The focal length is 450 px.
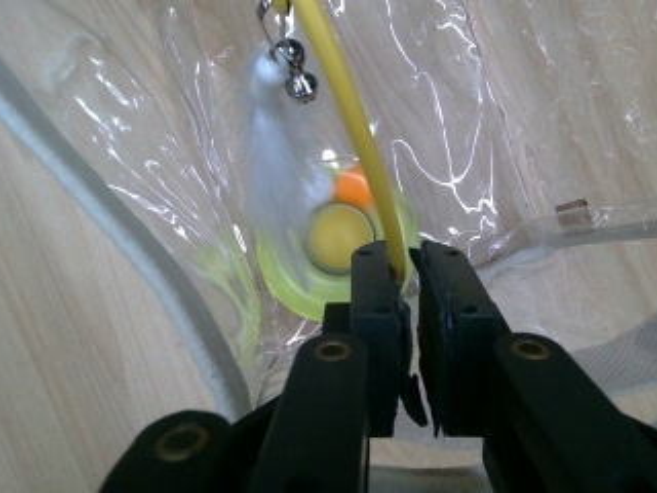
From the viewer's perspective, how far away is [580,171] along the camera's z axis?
0.29 m

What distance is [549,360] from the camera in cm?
6.6

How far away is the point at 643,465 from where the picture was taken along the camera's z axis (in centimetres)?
4.6

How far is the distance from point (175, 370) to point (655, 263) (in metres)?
0.33

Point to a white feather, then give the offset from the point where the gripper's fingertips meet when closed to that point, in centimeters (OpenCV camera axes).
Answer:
(274,175), offset (-5.2, -5.0, 16.6)

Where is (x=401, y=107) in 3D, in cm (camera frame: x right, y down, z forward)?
(4.8, -9.1, 28.8)

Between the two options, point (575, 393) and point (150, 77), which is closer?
point (575, 393)

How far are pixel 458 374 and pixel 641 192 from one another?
305mm

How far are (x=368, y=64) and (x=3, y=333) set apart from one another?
0.27 meters

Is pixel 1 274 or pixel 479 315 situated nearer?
pixel 479 315

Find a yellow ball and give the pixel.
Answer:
[337,235]

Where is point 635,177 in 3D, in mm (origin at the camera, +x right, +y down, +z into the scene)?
(219, -49, 298)

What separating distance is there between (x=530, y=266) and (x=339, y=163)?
0.481 feet

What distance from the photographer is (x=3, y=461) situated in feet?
0.89

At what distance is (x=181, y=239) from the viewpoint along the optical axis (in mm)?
279

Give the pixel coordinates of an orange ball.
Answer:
[354,187]

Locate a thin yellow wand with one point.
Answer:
[345, 103]

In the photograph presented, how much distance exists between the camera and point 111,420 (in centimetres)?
27.5

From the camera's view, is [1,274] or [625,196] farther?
[625,196]

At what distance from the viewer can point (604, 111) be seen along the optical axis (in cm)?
29.7

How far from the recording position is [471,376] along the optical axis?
0.252 feet
